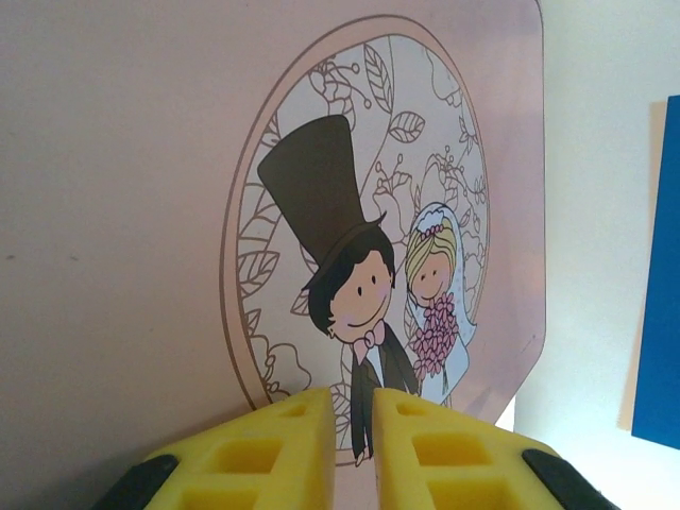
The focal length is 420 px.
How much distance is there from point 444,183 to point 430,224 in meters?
0.016

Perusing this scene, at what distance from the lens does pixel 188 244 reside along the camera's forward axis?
6.8cm

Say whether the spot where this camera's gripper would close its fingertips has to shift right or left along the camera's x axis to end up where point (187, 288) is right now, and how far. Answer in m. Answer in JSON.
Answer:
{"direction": "left", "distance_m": 0.027}

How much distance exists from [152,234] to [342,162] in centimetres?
4.9

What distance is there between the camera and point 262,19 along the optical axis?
0.247 feet

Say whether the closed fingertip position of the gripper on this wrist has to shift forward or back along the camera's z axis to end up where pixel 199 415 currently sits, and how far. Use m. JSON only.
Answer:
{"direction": "back", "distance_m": 0.022}

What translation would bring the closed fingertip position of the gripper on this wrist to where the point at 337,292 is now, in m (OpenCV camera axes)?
(-0.002, -0.026, 0.005)

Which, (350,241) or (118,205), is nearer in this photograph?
(118,205)

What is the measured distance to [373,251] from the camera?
0.358ft

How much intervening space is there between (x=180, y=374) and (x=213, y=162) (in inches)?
1.39

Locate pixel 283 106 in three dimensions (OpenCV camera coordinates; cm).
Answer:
(-1.1, -2.9, 8.1)

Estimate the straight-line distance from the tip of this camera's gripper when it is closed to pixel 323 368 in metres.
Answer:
0.011

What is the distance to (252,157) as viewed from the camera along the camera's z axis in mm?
76

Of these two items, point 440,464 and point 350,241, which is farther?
point 350,241

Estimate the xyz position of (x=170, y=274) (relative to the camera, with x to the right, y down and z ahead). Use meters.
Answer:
(-0.027, 0.003, 0.066)

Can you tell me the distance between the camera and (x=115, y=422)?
2.39 inches

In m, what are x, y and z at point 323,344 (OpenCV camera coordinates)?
(-0.004, 0.021, 0.096)

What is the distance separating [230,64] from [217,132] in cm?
1.2

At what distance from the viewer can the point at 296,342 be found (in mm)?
89

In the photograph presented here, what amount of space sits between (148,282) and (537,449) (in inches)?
2.54

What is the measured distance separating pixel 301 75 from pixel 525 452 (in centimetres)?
7.8

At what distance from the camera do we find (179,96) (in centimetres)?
6.4

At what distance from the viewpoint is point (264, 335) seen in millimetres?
82

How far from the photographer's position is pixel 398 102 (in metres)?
0.115
